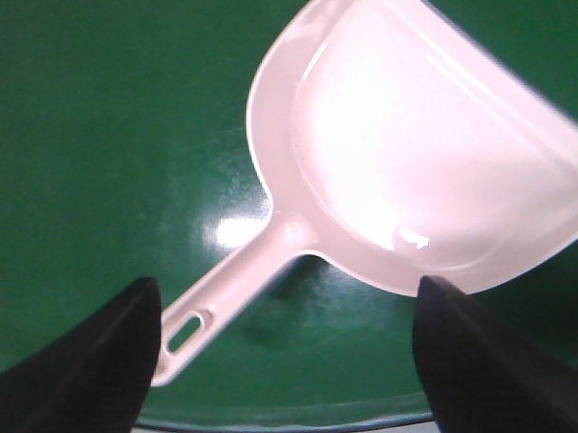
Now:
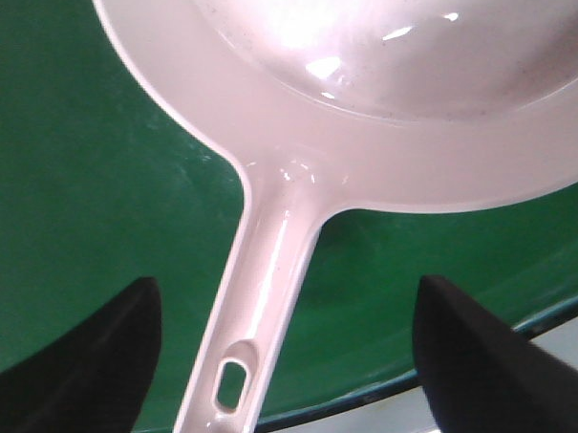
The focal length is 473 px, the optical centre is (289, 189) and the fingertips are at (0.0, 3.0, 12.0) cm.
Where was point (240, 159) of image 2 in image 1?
[274, 206]
